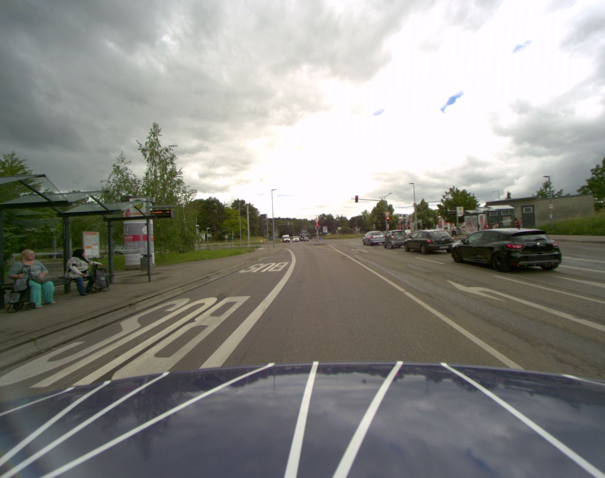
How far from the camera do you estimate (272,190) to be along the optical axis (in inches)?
1362

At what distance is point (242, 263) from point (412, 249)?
36.2ft

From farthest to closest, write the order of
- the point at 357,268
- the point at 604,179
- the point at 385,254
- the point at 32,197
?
the point at 604,179 > the point at 385,254 > the point at 357,268 > the point at 32,197

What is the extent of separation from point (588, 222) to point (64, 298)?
97.7 ft

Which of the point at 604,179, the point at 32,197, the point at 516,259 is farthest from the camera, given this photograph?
the point at 604,179

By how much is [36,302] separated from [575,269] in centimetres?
1538

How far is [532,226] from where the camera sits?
25.2 meters

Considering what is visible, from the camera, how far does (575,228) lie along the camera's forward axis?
17.6 meters

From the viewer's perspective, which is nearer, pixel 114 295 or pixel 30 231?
pixel 114 295

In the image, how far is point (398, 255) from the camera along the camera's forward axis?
16.1m

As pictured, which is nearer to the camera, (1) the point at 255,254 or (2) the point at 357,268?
(2) the point at 357,268

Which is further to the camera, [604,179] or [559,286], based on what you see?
[604,179]

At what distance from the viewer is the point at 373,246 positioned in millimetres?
26225

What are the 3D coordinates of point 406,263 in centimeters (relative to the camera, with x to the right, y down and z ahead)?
(527, 122, 1228)

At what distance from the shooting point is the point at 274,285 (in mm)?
8948

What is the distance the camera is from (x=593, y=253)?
418 inches

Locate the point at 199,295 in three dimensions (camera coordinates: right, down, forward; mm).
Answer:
(-3172, 1756, 7928)

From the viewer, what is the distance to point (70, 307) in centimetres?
648

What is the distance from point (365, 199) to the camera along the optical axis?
34.1 meters

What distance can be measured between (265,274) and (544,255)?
10.2 metres

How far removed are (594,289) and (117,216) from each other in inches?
498

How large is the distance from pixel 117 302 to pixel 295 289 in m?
4.78

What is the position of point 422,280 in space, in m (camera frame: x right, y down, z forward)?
(3.94, 1.36, 7.93)
